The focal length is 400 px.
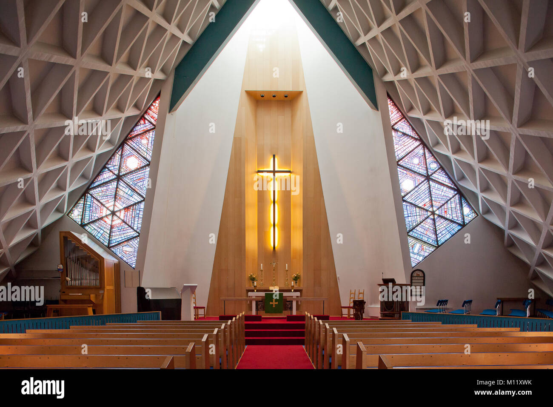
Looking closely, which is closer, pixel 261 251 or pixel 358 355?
pixel 358 355

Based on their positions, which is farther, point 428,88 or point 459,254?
point 459,254

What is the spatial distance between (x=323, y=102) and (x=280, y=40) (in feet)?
10.4

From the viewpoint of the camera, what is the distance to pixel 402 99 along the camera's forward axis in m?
12.3

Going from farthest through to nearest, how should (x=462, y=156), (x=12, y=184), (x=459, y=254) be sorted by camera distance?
(x=459, y=254), (x=462, y=156), (x=12, y=184)

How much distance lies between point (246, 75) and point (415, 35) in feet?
26.1

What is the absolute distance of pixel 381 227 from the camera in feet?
40.8

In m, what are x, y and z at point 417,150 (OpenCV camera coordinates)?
(4.87, -1.82, 13.84)

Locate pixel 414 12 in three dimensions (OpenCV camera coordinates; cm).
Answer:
(283, -393, 824)

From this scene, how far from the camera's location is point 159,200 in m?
12.0

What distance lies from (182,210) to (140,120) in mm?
3325

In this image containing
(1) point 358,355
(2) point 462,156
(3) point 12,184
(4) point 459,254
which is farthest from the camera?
(4) point 459,254

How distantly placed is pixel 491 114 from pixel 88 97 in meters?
8.19

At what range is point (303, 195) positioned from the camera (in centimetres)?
1484

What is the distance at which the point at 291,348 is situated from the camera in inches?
335

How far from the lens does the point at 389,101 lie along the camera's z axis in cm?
1408

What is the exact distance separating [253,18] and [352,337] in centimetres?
1394

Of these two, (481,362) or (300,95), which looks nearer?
(481,362)

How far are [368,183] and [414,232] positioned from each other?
2535 millimetres

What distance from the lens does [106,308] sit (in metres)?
11.4

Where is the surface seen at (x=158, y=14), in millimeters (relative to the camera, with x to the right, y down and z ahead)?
(-2673, -4288, 9102)

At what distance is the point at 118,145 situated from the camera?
1327 cm

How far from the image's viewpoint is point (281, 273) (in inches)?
603
